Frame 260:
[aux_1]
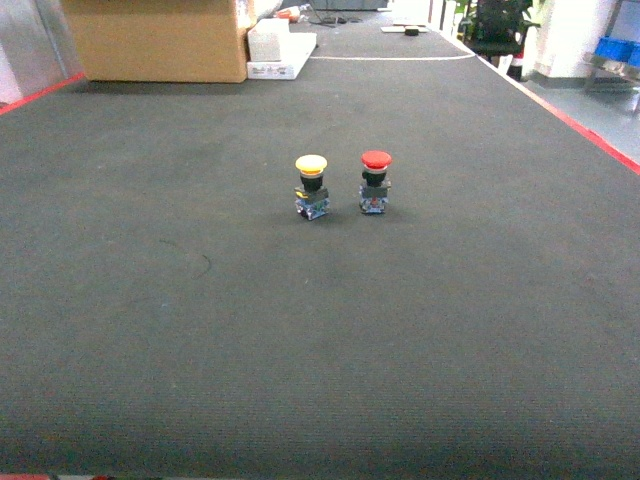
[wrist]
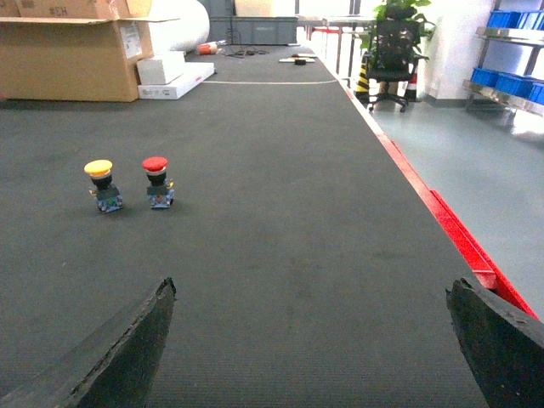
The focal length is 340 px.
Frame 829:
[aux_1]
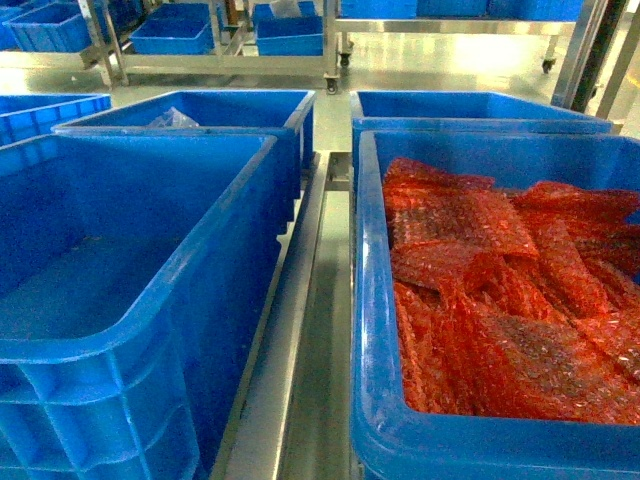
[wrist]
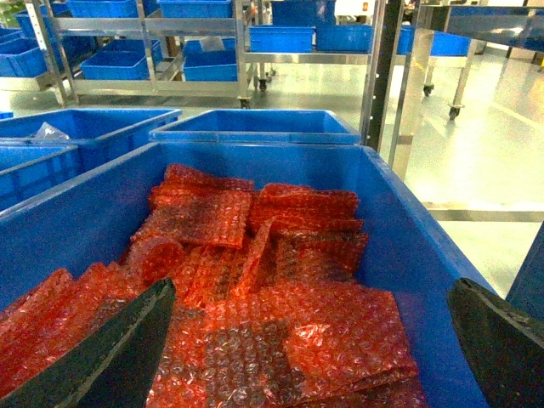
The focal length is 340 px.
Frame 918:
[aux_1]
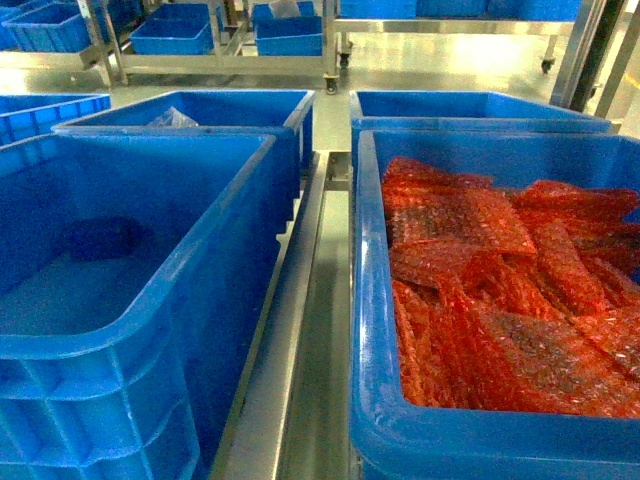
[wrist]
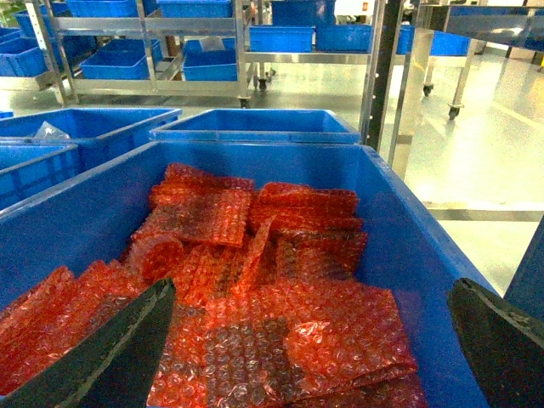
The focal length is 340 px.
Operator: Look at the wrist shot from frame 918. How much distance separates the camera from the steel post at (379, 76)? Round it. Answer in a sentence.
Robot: The steel post at (379, 76) appears at a camera distance of 74 cm.
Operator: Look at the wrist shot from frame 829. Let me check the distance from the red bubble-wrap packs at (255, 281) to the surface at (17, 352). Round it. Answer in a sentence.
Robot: Going straight from the red bubble-wrap packs at (255, 281) to the surface at (17, 352) covers 19 cm.
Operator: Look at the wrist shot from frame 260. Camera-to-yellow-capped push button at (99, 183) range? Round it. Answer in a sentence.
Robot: The camera is separated from the yellow-capped push button at (99, 183) by 51 cm.
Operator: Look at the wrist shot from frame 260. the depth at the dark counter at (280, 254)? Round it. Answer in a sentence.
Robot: The camera is separated from the dark counter at (280, 254) by 46 cm.
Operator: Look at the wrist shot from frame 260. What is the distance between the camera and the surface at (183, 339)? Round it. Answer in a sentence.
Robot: The z-distance from the camera to the surface at (183, 339) is 34 cm.
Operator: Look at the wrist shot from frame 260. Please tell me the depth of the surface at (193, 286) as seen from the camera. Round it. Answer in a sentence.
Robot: The photo places the surface at (193, 286) at a depth of 40 cm.
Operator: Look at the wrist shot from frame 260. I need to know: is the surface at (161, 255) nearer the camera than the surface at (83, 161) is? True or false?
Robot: True
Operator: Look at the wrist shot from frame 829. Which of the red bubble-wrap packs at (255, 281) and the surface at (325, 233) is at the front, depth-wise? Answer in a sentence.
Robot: When the red bubble-wrap packs at (255, 281) and the surface at (325, 233) are compared by distance to the camera, the closer is the red bubble-wrap packs at (255, 281).
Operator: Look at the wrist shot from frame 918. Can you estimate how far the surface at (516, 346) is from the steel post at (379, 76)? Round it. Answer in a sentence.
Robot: From the steel post at (379, 76) to the surface at (516, 346) it is 76 cm.
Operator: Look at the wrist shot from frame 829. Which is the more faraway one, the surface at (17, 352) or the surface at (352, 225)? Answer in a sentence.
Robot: When the surface at (17, 352) and the surface at (352, 225) are compared by camera distance, the farther is the surface at (352, 225).
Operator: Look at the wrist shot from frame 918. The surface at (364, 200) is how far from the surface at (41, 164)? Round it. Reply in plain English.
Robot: Straight-line distance, the surface at (41, 164) to the surface at (364, 200): 44 cm.
